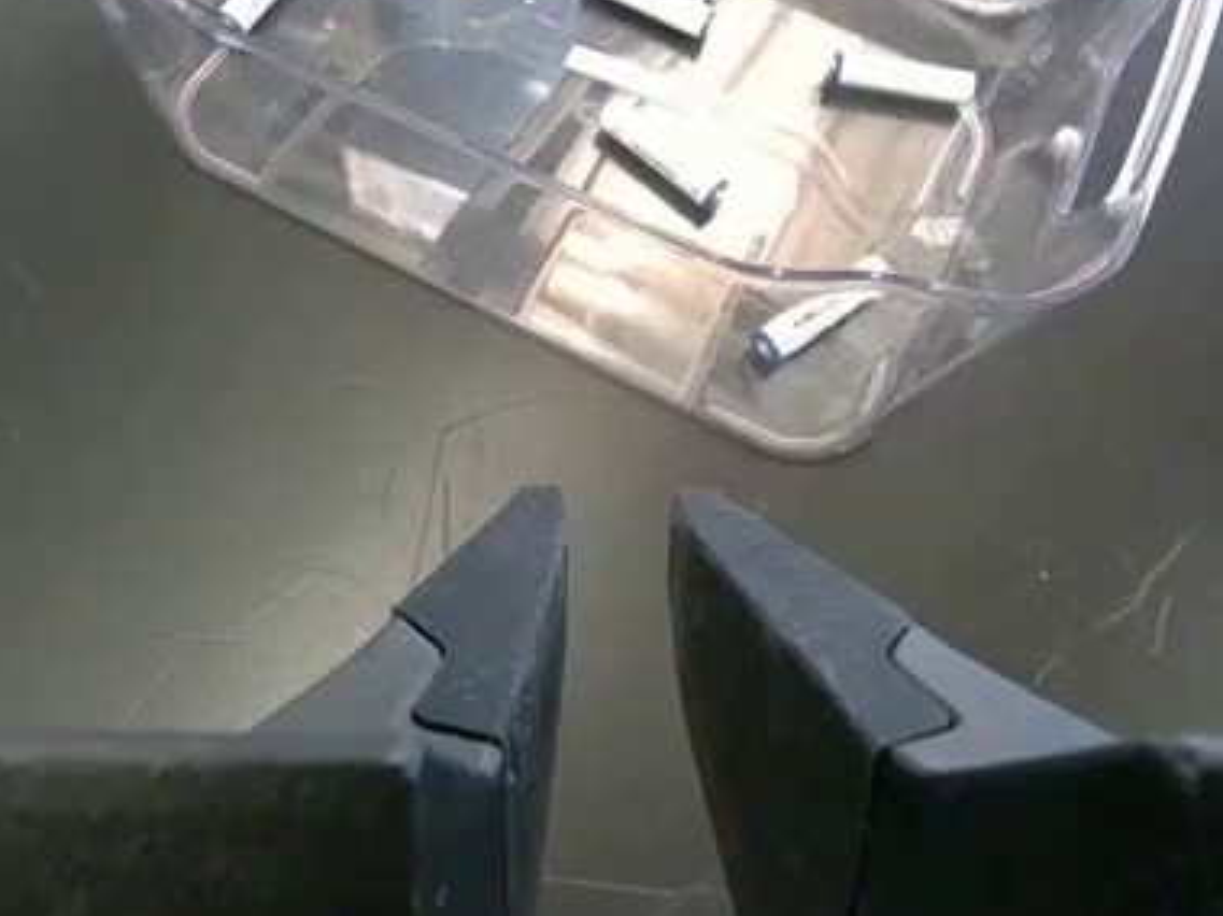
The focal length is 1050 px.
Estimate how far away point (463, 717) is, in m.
0.06
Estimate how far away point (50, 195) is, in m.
0.30
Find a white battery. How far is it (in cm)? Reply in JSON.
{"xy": [872, 72], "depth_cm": 31.8}
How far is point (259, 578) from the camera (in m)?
0.25
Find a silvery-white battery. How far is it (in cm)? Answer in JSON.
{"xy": [634, 124], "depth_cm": 31.4}
